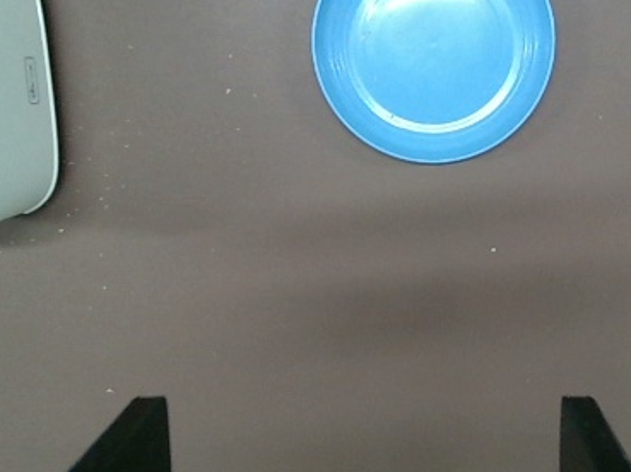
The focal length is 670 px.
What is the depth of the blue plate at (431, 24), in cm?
55.4
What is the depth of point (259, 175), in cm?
58.5
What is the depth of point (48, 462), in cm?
63.0
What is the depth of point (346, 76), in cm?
55.9
